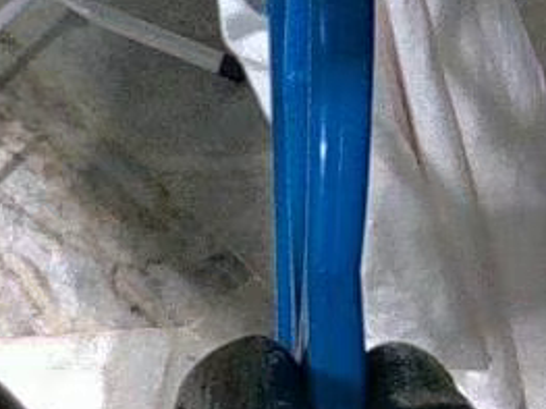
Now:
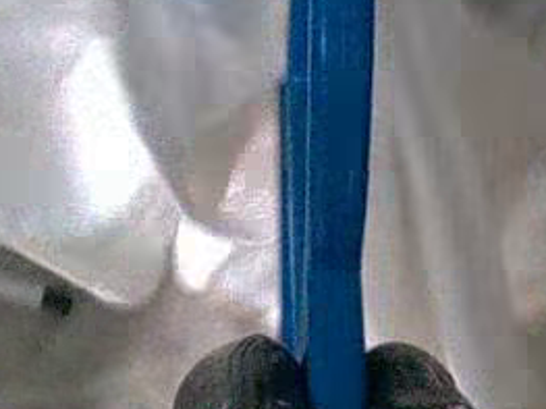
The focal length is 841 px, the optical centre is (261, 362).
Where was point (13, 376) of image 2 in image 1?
[181, 140]
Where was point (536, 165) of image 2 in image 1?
out of view
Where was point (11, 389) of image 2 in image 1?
[178, 152]
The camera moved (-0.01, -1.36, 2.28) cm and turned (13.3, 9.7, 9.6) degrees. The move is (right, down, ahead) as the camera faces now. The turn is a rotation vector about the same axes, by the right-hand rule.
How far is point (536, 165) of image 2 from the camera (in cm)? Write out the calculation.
Same point in image 1: out of view, so can't triangulate
Depth by eye ≈ 84.2 cm
